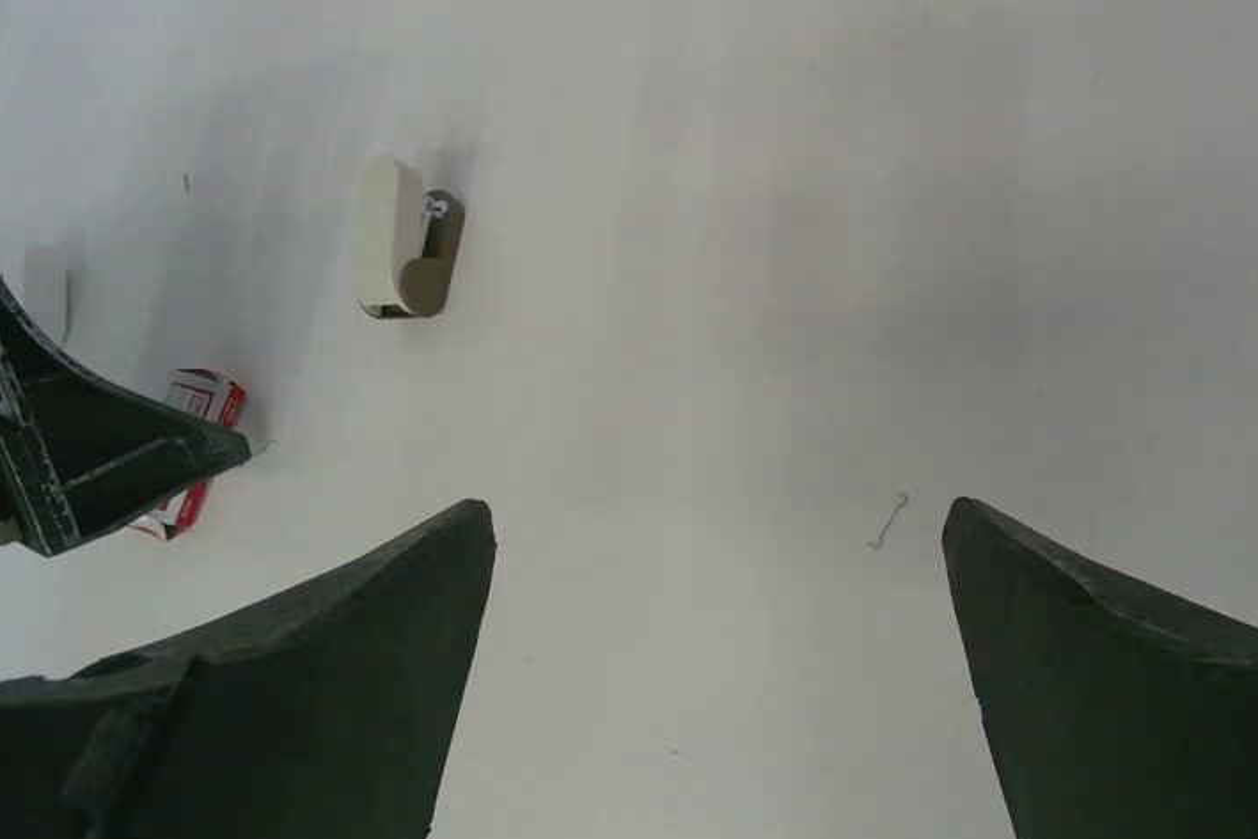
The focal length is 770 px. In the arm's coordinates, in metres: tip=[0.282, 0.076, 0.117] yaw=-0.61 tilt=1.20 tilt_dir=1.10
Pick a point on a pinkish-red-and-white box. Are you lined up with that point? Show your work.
Pinkish-red-and-white box: at (204, 391)
Where the gripper would land if lowered vertically: (833, 567)
Error right in the image ≈ -0.295 m
Error up in the image ≈ 0.092 m
Image right, in the arm's axes = (cos(yaw), sin(yaw)) = (cos(-0.61), sin(-0.61)) = (0.820, -0.573)
Image up, in the arm's axes = (-sin(yaw), cos(yaw)) = (0.573, 0.820)
Move = error right × image right + error up × image up = -0.295 × (0.820, -0.573) + 0.092 × (0.573, 0.820) = (-0.189, 0.244) m
Goal = tip + move = (0.282, 0.076) + (-0.189, 0.244) = (0.093, 0.320) m
Length of the move = √((-0.189)² + 0.244²) = 0.309 m
Lined up (within 0.02 m)? 0.309 ≥ 0.02, so no
